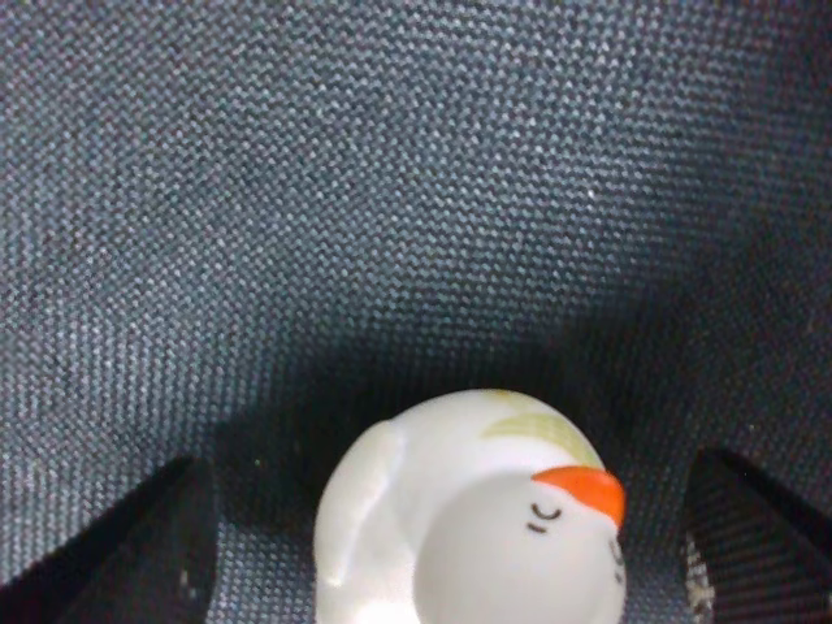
What depth would a depth sensor at the camera report for the white duck toy at (x=460, y=520)? No need to be exact. Answer: It's roughly 102 millimeters from the lens.
